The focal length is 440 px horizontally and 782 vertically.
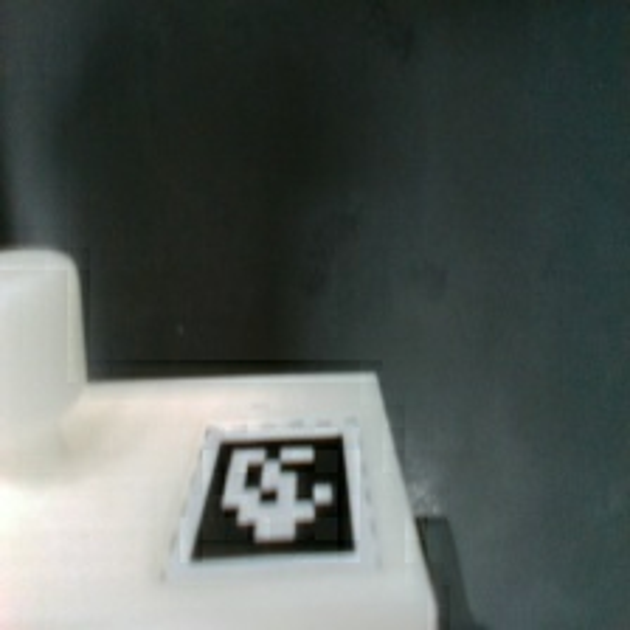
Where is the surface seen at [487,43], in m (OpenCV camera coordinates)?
(0.045, -0.040, 0.120)

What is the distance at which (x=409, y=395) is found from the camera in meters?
0.14

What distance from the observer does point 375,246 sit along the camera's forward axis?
129 mm

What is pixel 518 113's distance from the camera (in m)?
0.12

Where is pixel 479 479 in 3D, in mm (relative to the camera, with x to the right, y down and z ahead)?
(52, 31, 144)

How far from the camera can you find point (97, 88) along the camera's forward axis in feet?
0.39

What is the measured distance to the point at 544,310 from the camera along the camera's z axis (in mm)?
134

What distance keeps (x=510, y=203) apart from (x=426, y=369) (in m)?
0.04

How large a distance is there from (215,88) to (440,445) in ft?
0.30

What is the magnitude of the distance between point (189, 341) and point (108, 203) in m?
0.03

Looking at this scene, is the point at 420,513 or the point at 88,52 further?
the point at 420,513

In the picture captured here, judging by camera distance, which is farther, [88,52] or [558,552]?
[558,552]

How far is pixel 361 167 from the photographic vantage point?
12.5 centimetres

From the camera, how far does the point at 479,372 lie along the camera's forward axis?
0.14 metres

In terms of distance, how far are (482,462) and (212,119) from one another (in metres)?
0.10

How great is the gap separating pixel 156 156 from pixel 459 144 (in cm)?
8.5

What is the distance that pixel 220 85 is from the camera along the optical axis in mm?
120

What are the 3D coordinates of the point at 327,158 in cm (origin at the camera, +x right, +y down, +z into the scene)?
(0.2, -2.4, 12.5)

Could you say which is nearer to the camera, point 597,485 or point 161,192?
point 161,192

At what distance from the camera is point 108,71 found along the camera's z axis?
0.12 meters
